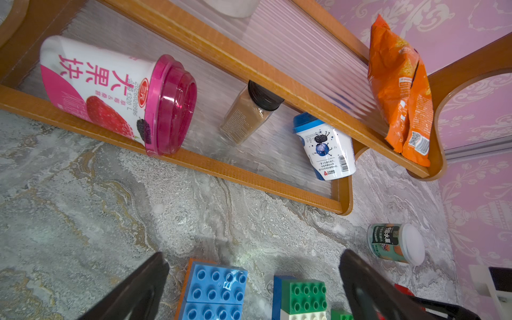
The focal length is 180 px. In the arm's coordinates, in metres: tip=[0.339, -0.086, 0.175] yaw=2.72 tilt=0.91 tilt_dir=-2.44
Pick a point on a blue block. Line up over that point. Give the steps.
Blue block: pixel (216, 284)
Going straight down, the gripper lands at: (192, 238)
Offset right in the image ≈ 0.022 m
Offset up in the image ≈ -0.042 m
Image right, in the arm's axes = (cos(yaw), sin(yaw)) = (cos(2.72), sin(2.72)) = (-0.912, 0.409)
Image up, in the arm's axes = (-sin(yaw), cos(yaw)) = (-0.409, -0.912)
Move = offset right * image right + offset up * image up = 0.022 * (-0.912, 0.409) + (-0.042) * (-0.409, -0.912) = (-0.003, 0.047) m
Target = tip + move = (0.339, -0.086) + (-0.003, 0.047) = (0.336, -0.039) m
Length of the move = sqrt((-0.003)^2 + 0.047^2) = 0.047 m
Lined up before moving (within 0.02 m)? 0.047 >= 0.02, so no
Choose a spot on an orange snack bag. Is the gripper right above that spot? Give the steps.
Orange snack bag: pixel (395, 61)
Going straight down, the gripper lands at: (192, 238)
Offset right in the image ≈ 0.161 m
Offset up in the image ≈ 0.174 m
Image right, in the arm's axes = (cos(yaw), sin(yaw)) = (cos(2.72), sin(2.72)) = (-0.912, 0.409)
Image up, in the arm's axes = (-sin(yaw), cos(yaw)) = (-0.409, -0.912)
Move = offset right * image right + offset up * image up = 0.161 * (-0.912, 0.409) + 0.174 * (-0.409, -0.912) = (-0.218, -0.093) m
Target = tip + move = (0.339, -0.086) + (-0.218, -0.093) = (0.121, -0.179) m
Length of the move = sqrt((-0.218)^2 + (-0.093)^2) = 0.237 m
Lined up (within 0.02 m)? 0.237 >= 0.02, so no
